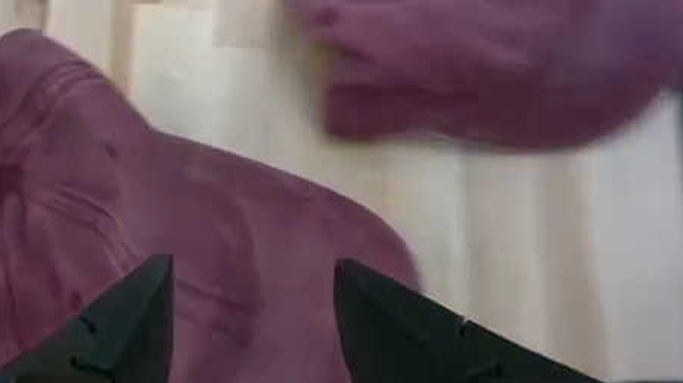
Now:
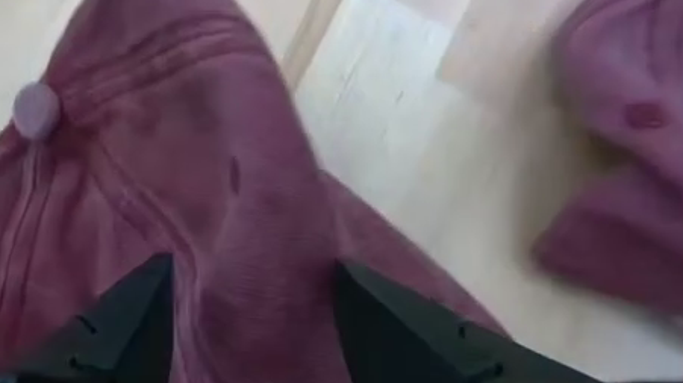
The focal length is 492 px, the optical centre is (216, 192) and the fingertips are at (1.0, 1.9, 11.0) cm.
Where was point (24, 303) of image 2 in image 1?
[13, 294]
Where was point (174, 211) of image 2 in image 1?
[86, 192]
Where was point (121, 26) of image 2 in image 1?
[9, 92]
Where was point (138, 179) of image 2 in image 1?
[56, 182]
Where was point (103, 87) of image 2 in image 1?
[12, 135]
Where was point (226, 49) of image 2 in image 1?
[74, 80]
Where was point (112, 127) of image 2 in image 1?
[29, 157]
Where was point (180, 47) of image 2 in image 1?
[48, 91]
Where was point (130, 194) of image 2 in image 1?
[56, 195]
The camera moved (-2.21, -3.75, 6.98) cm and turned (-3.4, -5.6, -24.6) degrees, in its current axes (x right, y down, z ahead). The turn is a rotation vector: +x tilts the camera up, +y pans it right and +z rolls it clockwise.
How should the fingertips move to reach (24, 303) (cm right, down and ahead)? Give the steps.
In image 1: (13, 294)
Lens distortion: small
With the camera's turn undone = (13, 294) rotated by (3.4, 5.6, 24.6) degrees = (50, 182)
Parallax in y = 182 − 303 = -121 px
Pixels from centre = 182 − 192 = -10 px
Depth = (focal length × move down − pixels from centre × move ahead) / parallax = (492 × (-3.75) − (-10) × 6.98) / (-121) = (-1845 − (-69.8)) / (-121) = -1775.2 / (-121) = 14.7 cm
Right of the camera = (x − centre x) × depth / focal length = (24 − 216) × 14.7 / 492 = -5.7 cm
Down from the camera = (y − centre y) × depth / focal length = (303 − 192) × 14.7 / 492 = 3.3 cm
From the fingertips = (right, down, depth) − fingertips = (-5.7, 3.3, 14.7) − (1.0, 1.9, 11.0) = (-6.7, 1.4, 3.7) cm
Between the fingers? no
